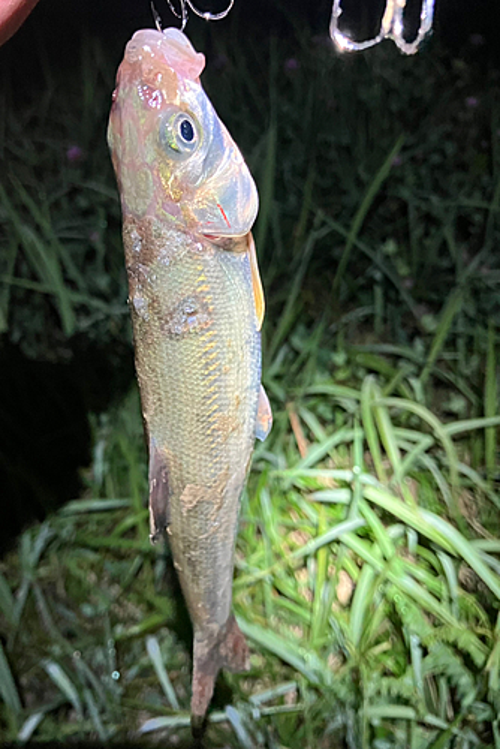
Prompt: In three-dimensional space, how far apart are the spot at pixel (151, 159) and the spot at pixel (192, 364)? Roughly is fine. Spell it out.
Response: six centimetres

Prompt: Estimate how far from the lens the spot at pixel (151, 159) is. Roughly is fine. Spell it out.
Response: eighteen centimetres

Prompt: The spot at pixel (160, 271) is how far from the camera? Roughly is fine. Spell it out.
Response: nineteen centimetres

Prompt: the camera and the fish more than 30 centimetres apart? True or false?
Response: false

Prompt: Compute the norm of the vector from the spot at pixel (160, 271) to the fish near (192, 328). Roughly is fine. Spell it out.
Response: two centimetres

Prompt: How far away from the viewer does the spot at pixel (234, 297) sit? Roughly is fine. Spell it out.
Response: nineteen centimetres

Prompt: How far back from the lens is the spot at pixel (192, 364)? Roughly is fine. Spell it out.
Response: nineteen centimetres

